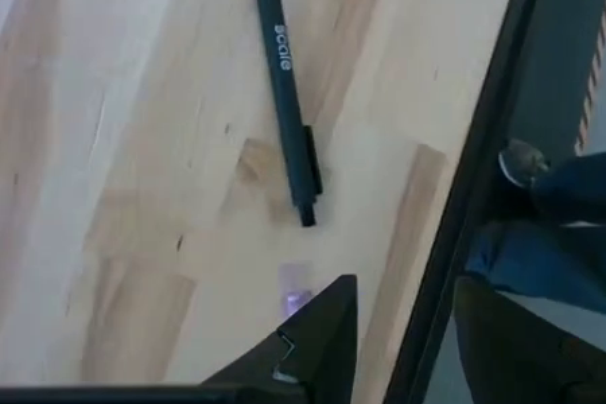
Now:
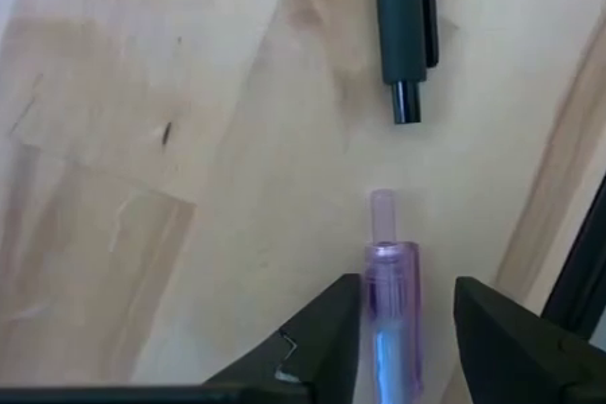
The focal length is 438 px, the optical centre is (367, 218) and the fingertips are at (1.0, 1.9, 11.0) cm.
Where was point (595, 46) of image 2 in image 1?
[415, 171]
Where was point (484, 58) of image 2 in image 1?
[349, 186]
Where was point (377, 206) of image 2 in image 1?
[290, 273]
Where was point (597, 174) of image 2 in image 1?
[428, 245]
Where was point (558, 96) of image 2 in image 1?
[396, 202]
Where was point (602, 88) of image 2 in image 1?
[422, 192]
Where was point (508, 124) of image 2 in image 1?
[366, 219]
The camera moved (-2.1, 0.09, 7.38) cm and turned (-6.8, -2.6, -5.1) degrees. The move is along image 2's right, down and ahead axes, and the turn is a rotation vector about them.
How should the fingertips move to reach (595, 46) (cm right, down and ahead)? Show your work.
Same point in image 1: (415, 171)
Lens distortion: small
With the camera's turn undone = (415, 171) rotated by (6.8, 2.6, 5.1) degrees = (443, 123)
Parallax in x = 443 - 595 = -152 px
Pixels from centre = 443 - 367 = 76 px
Depth = (focal length · move right - pixels from centre · move ahead) / parallax = (438 · (-2.1) - 76 · 7.38) / (-152) = (-919.8 - 560.88) / (-152) = -1480.68 / (-152) = 9.7 cm
Right of the camera = (x - centre x) · depth / focal length = (595 - 367) · 9.7 / 438 = 5.0 cm
Down from the camera = (y - centre y) · depth / focal length = (46 - 218) · 9.7 / 438 = -3.8 cm
From the fingertips = (right, down, depth) - fingertips = (5.0, -3.8, 9.7) - (1.0, 1.9, 11.0) = (4.0, -5.7, -1.3) cm
If I closed now, would that point be between the fingertips? no
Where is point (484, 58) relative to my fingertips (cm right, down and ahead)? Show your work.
Same point in image 1: (349, 186)
Lens distortion: small
With the camera's turn undone = (349, 186) rotated by (6.8, 2.6, 5.1) degrees = (374, 133)
Parallax in x = 374 - 484 = -110 px
Pixels from centre = 374 - 367 = 7 px
Depth = (focal length · move right - pixels from centre · move ahead) / parallax = (438 · (-2.1) - 7 · 7.38) / (-110) = (-919.8 - 51.66) / (-110) = -971.46 / (-110) = 8.8 cm
Right of the camera = (x - centre x) · depth / focal length = (484 - 367) · 8.8 / 438 = 2.4 cm
Down from the camera = (y - centre y) · depth / focal length = (58 - 218) · 8.8 / 438 = -3.2 cm
From the fingertips = (right, down, depth) - fingertips = (2.4, -3.2, 8.8) - (1.0, 1.9, 11.0) = (1.4, -5.1, -2.2) cm
If I closed now, would that point be between the fingertips? no
